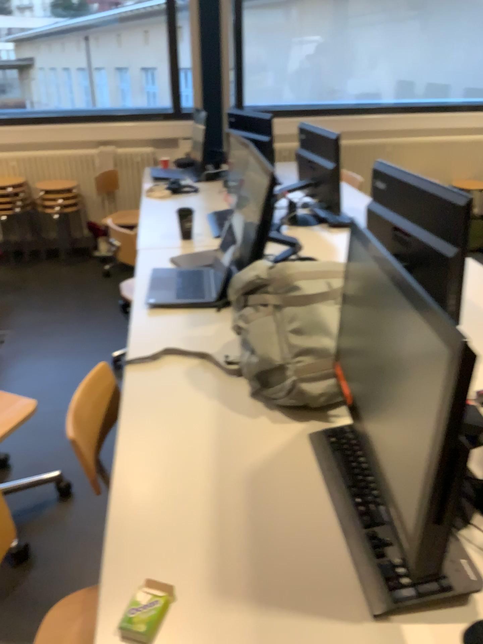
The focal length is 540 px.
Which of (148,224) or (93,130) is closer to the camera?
(148,224)

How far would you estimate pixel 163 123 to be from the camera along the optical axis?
467 centimetres

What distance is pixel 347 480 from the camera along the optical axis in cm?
106

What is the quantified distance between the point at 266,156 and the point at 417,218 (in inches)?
99.7

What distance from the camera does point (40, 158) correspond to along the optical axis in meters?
4.49

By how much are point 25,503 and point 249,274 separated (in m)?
1.24

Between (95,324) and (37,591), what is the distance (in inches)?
77.4

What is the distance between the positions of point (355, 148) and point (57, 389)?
11.3ft

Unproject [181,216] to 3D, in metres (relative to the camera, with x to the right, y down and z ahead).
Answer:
(-0.29, -0.48, 2.67)

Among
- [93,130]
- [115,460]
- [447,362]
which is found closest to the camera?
[447,362]

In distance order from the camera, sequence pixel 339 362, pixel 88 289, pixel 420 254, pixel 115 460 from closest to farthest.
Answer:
pixel 115 460 → pixel 339 362 → pixel 420 254 → pixel 88 289

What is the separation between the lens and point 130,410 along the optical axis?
1328 mm

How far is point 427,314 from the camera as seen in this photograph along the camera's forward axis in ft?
2.52

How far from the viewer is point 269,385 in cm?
133

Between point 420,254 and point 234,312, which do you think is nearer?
point 234,312

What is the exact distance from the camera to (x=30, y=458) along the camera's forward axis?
2309mm

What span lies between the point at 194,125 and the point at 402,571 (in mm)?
4359

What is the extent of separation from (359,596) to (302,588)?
0.30ft

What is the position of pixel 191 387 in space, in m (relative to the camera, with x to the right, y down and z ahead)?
(-0.13, 0.19, 1.42)

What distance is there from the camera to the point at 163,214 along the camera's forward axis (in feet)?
9.59

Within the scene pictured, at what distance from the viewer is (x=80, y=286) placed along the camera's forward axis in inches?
161

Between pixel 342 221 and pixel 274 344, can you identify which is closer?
pixel 274 344

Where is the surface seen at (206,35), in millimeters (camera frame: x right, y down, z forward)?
(-271, -2220, 4301)
